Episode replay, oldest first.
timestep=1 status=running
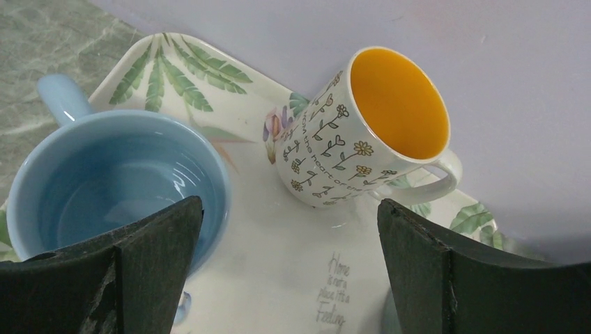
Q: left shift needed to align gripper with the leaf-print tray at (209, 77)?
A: Yes.
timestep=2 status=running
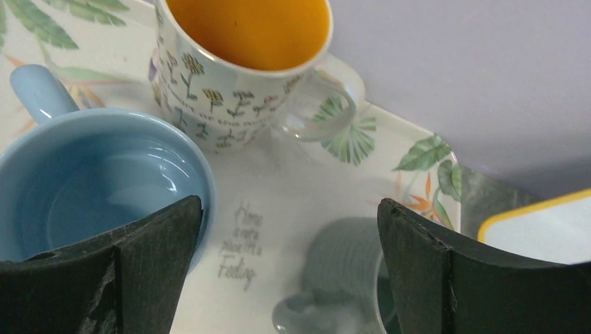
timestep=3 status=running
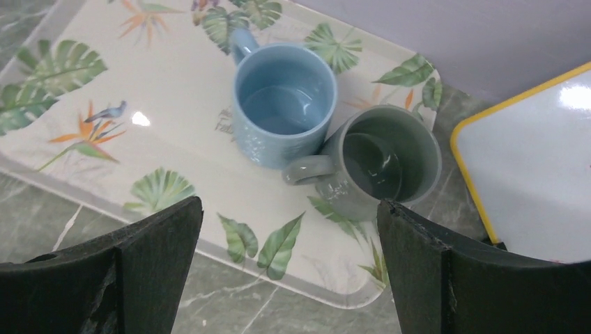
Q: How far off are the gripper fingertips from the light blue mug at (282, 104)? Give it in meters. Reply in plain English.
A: Distance from the claw tips to the light blue mug at (282, 104) is estimated at 0.211 meters.
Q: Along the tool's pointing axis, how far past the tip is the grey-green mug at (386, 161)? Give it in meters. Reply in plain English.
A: In the gripper's forward direction, the gap from the tips to the grey-green mug at (386, 161) measures 0.141 meters.
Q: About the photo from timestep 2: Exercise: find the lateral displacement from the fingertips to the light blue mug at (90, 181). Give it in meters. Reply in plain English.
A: The side offset from the fingertips to the light blue mug at (90, 181) works out to 0.101 meters to the left.
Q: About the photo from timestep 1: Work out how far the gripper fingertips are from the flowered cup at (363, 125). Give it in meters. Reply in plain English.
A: The separation between the fingertips and the flowered cup at (363, 125) measures 0.063 meters.
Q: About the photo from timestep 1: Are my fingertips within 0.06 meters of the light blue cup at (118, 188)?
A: No.
